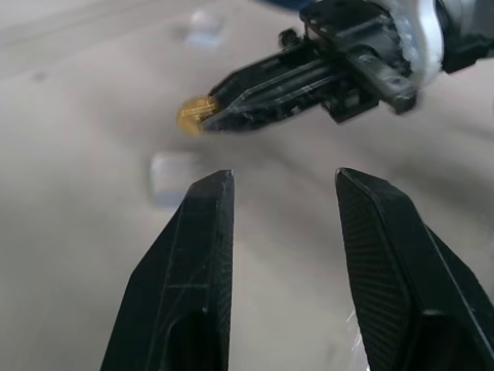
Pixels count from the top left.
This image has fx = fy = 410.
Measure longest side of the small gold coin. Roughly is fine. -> 0.02 m
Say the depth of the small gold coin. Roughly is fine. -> 0.20 m
